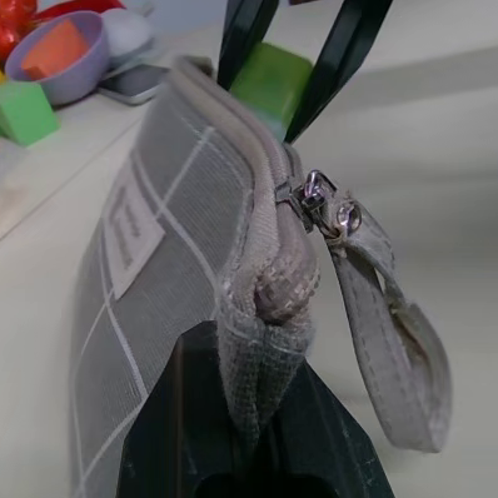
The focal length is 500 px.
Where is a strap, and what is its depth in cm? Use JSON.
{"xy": [402, 359], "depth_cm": 10.8}
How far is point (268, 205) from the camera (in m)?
0.087
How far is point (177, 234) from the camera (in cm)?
13.5
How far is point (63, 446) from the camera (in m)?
0.178
